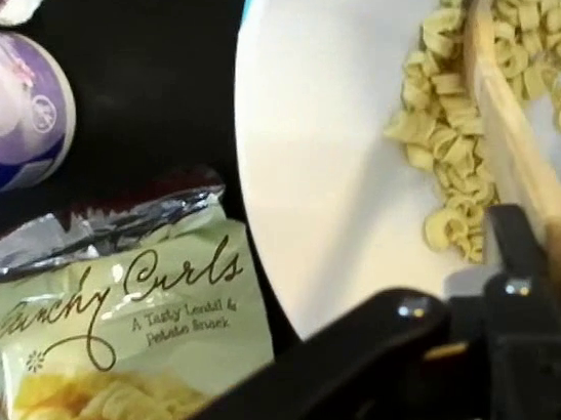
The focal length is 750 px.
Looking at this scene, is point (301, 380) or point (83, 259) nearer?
point (301, 380)

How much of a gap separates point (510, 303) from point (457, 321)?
0.01 metres

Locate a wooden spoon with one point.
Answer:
[516, 139]

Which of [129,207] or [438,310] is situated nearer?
[438,310]

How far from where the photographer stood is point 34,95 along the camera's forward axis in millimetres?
506

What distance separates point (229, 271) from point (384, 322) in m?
0.37

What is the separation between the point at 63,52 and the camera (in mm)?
541

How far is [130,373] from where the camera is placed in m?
0.49

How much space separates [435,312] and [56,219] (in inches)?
17.39

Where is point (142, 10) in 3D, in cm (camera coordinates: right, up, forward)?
(-8.9, 13.2, 51.5)

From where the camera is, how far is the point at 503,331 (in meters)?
0.11

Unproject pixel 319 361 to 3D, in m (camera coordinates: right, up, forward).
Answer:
(0.006, -0.022, 0.108)

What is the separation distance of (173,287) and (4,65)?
170mm

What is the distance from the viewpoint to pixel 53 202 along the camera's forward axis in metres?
0.56

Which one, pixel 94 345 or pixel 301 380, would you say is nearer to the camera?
pixel 301 380

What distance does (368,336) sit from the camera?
0.369 feet

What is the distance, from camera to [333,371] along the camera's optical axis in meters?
0.10

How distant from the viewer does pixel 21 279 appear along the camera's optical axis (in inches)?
20.31
